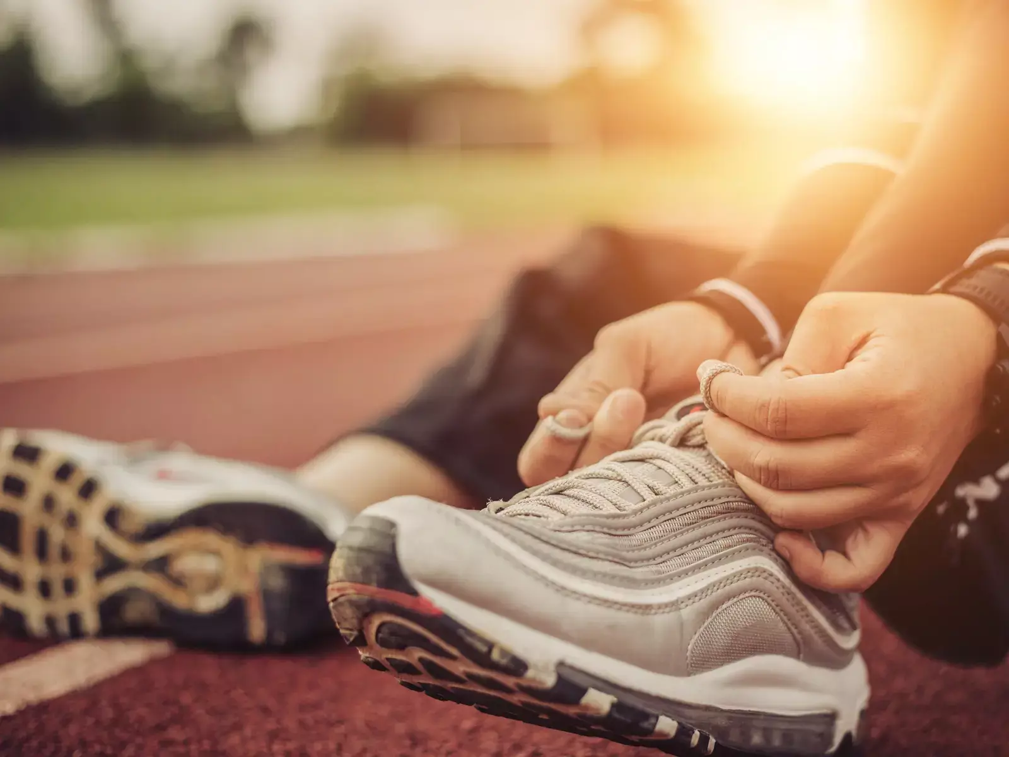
In this image, the depth of the white midsole at (695, 689) is roughly 0.737 m.
